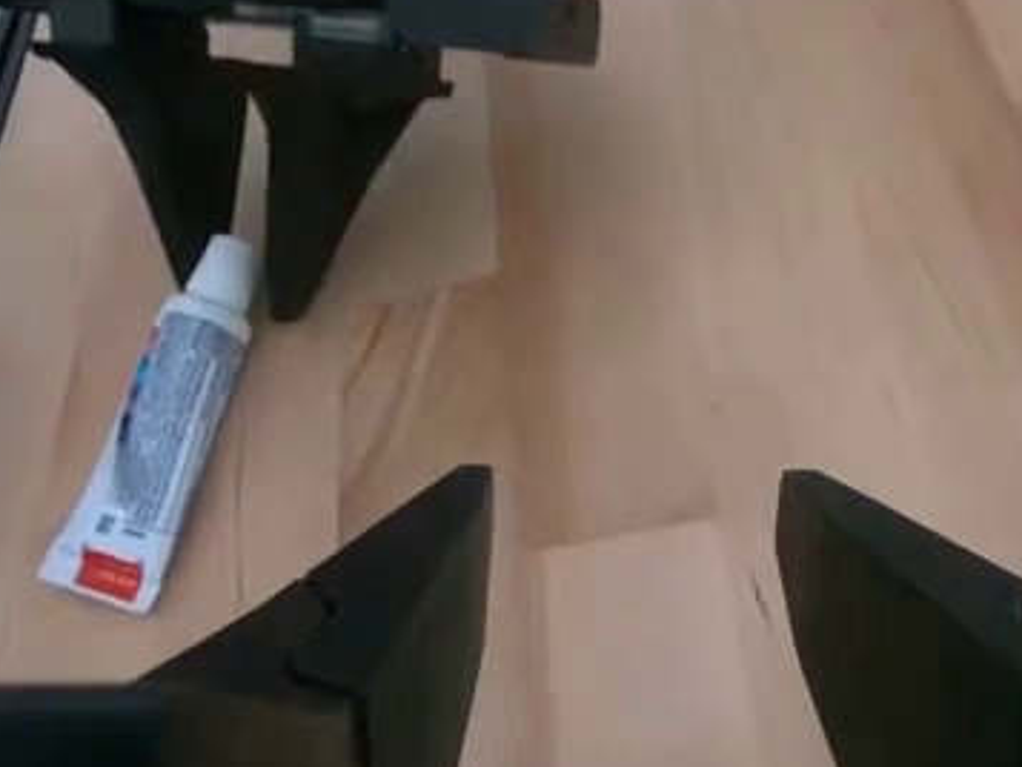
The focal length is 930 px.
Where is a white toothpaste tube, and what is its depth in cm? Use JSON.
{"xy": [110, 550], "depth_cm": 23.6}
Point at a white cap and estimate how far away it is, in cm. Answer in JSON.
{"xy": [224, 270], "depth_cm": 25.3}
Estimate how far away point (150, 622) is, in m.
0.23
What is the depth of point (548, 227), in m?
0.26
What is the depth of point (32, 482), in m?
0.26
